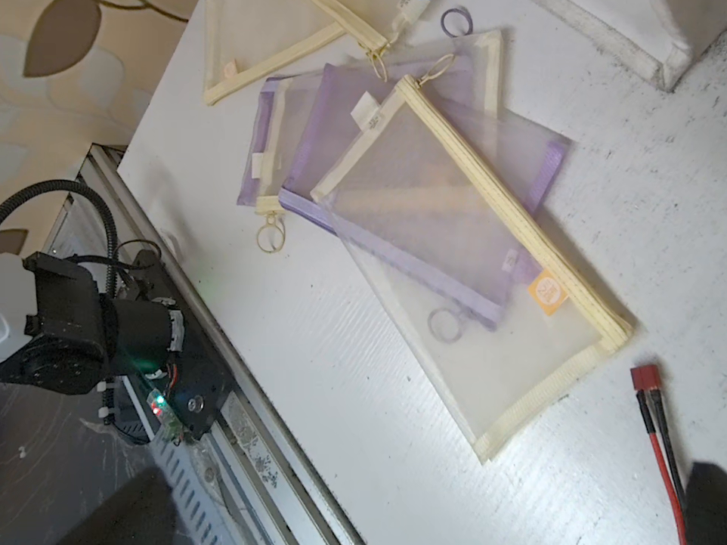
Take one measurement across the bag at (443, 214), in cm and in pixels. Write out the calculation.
True size ≈ 23.3 cm
Opposite edges: (378, 110), (559, 397)
Size in the image = √((559 − 378)² + (397 − 110)²) = 339 px
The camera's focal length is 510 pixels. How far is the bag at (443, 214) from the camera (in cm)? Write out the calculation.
Depth = focal length × true size ÷ size in the image = 510 × 23.3 ÷ 339 = 35.1 cm
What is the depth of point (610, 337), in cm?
27.9
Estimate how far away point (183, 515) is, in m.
0.45
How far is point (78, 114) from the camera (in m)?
0.68
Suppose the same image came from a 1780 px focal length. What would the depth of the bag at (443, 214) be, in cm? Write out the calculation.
Depth = focal length × true size ÷ size in the image = 1780 × 23.3 ÷ 339 = 122.3 cm
